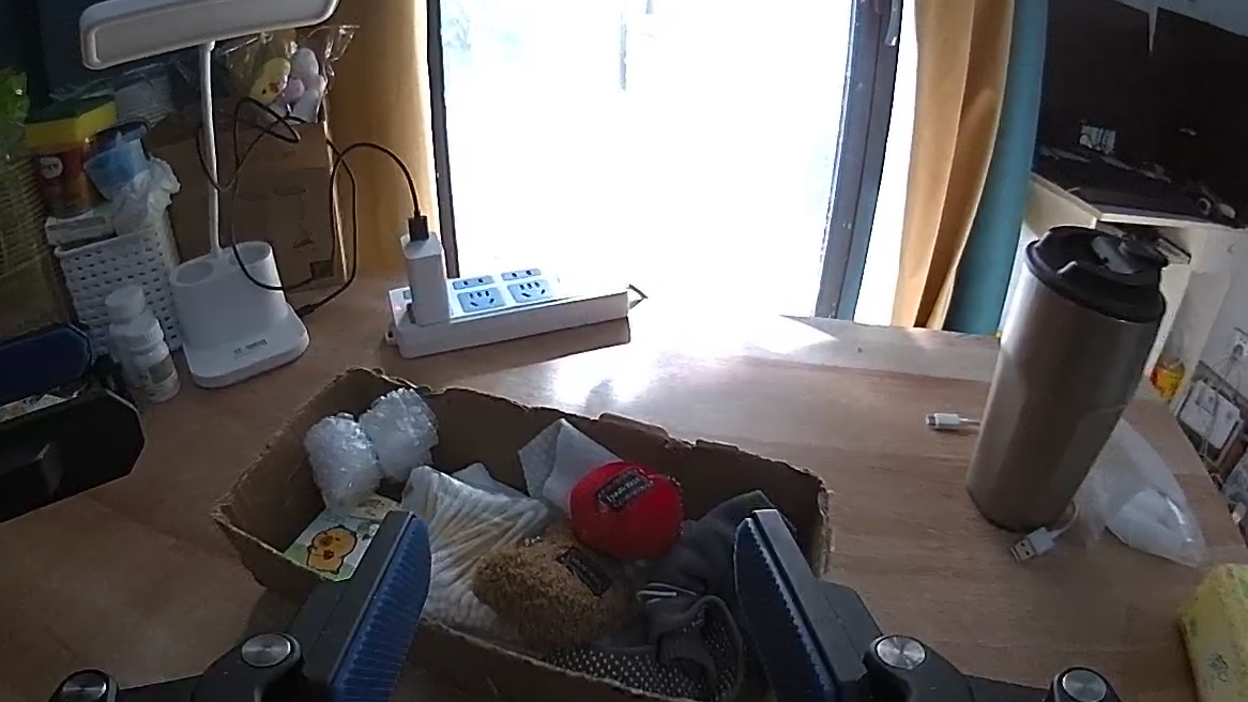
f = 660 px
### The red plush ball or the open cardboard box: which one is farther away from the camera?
red plush ball

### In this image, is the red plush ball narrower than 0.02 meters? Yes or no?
no

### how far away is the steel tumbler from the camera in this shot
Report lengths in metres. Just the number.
0.262

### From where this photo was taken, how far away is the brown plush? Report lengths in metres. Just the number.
0.252

